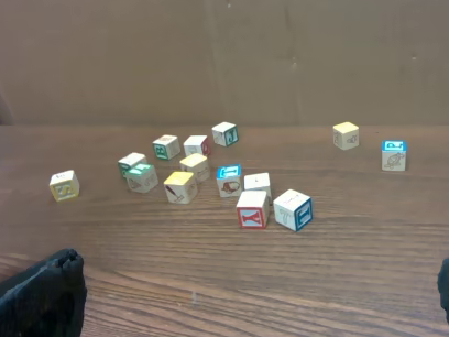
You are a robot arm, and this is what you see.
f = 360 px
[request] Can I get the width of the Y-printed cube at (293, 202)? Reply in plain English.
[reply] Edge to edge, the Y-printed cube at (293, 202) spans 0.041 m.
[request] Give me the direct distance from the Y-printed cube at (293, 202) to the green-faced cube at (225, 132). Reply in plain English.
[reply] The segment joining the Y-printed cube at (293, 202) and the green-faced cube at (225, 132) has a length of 0.246 m.
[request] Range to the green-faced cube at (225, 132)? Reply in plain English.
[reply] The estimated depth of the green-faced cube at (225, 132) from the camera is 0.597 m.
